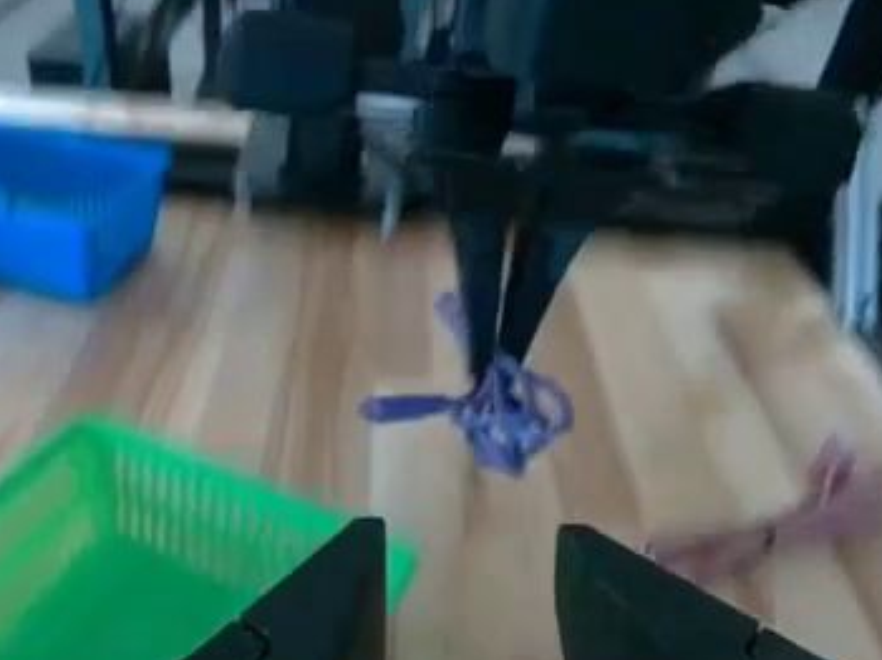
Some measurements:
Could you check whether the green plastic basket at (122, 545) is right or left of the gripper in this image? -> left
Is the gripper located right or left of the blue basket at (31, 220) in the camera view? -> right
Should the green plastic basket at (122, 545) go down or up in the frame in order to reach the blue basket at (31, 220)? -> up
